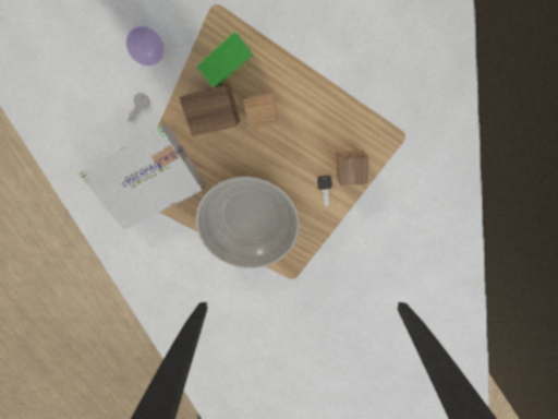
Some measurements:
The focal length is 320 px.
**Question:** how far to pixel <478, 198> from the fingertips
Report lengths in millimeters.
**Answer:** About 404 millimeters.

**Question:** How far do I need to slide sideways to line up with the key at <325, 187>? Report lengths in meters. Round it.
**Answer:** Best guess: 0.05 meters to the right.

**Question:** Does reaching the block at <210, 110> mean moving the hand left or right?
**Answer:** Left!

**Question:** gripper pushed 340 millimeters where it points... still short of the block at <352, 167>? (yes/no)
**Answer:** No

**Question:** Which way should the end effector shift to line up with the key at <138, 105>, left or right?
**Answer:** My answer: left.

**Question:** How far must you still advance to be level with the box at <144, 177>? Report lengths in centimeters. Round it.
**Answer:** 27 centimeters along the approach axis.

